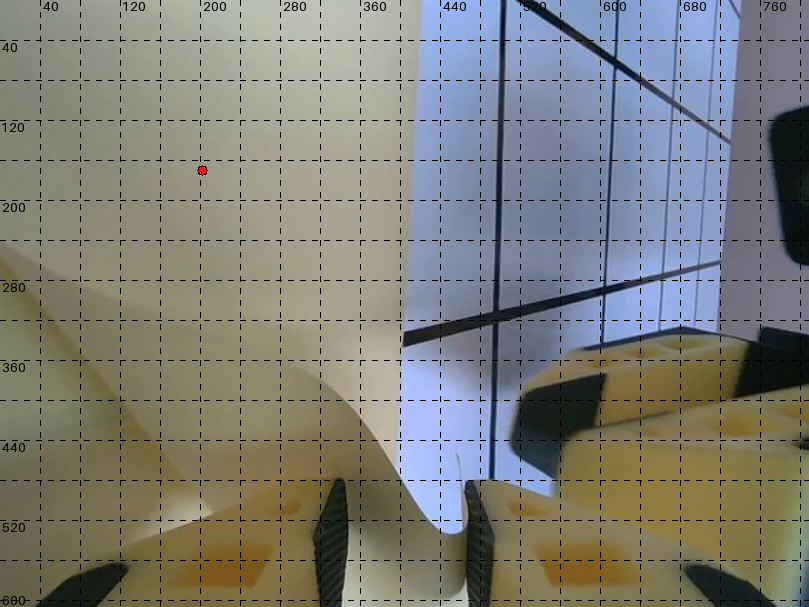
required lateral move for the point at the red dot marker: left
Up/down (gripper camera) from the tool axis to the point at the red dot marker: up
